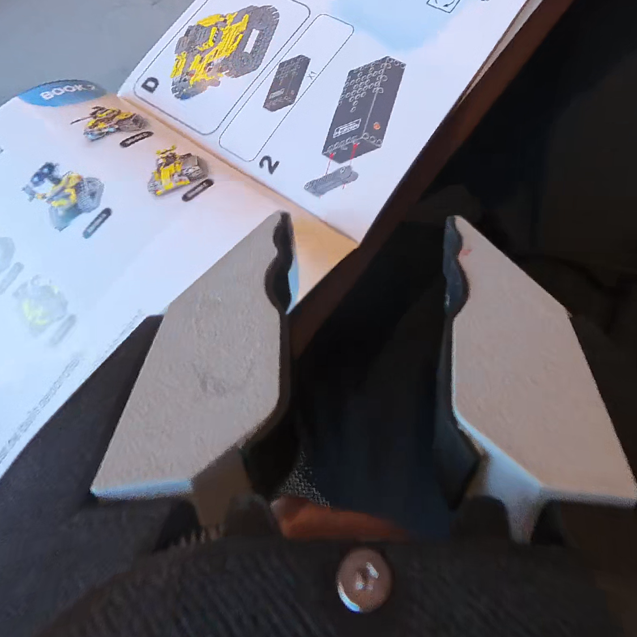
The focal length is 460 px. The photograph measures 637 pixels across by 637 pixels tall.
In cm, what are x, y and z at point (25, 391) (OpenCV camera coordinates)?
(-10.1, 2.3, 17.8)

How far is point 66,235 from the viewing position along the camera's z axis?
0.525 ft

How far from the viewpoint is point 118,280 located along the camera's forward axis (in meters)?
0.15

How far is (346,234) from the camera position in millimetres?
156

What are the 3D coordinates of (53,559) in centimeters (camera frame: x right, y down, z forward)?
(-3.1, 2.8, 6.3)

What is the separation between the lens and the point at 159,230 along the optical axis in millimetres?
150

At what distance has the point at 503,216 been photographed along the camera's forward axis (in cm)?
26.6

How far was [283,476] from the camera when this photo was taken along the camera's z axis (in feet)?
0.27

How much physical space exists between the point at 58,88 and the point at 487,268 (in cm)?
17.8

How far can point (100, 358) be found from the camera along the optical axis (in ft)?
0.52

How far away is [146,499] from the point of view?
0.224 feet

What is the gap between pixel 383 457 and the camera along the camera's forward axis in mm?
267

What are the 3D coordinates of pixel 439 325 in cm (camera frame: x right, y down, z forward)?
(7.2, 0.2, 26.0)

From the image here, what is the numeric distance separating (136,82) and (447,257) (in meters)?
0.16

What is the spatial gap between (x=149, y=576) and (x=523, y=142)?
11.29 inches
